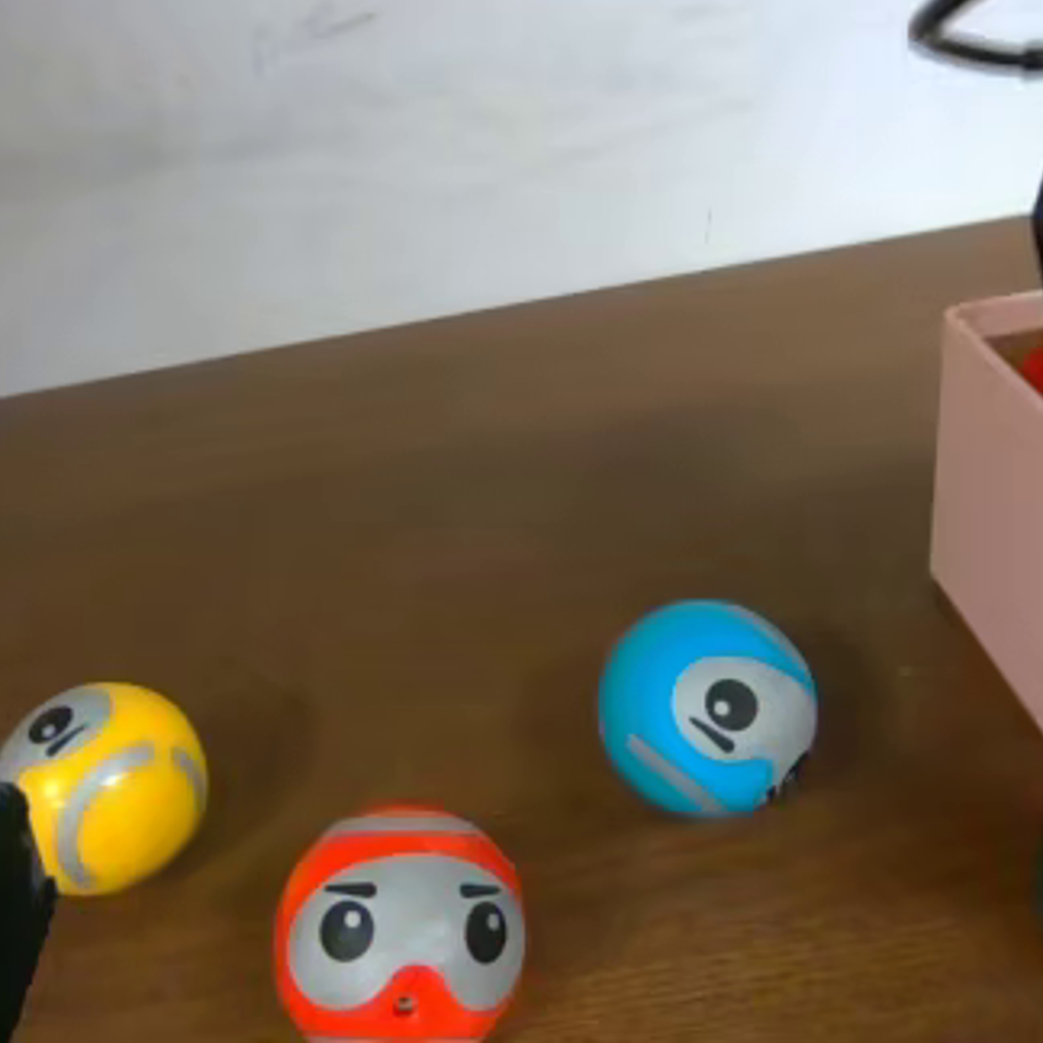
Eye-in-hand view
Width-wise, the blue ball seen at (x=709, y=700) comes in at 0.056 metres.
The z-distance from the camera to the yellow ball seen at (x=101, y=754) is 0.277 metres.
